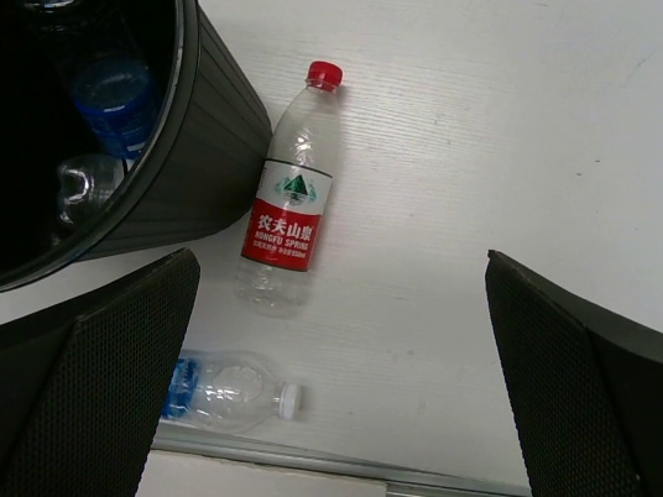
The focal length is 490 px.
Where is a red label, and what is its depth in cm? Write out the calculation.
Pixel: (281, 236)
Opposite edges: (248, 227), (313, 245)
Apparent span = √((313 − 248)² + (245 − 227)²) = 67 px
Real span ≈ 5.8 cm
Distance from the camera = focal length × real span / apparent span = 490 × 5.8 / 67 = 42.4 cm
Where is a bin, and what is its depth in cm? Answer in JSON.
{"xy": [191, 184], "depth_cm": 29.4}
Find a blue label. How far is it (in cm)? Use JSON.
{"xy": [182, 386], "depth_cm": 43.0}
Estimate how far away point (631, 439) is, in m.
0.07
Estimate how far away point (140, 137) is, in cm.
39.7
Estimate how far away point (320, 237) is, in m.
0.48
